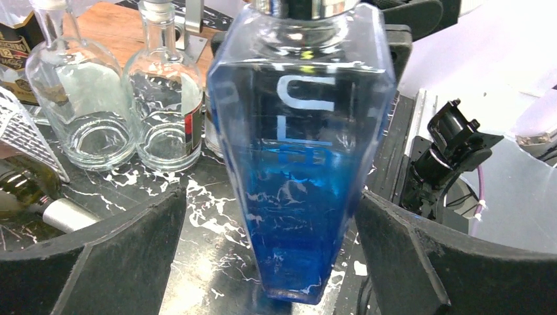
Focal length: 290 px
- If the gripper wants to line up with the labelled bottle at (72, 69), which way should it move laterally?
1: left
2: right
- 1
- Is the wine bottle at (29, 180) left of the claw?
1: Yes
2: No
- 1
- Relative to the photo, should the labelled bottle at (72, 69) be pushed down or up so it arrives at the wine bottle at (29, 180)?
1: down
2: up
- 1
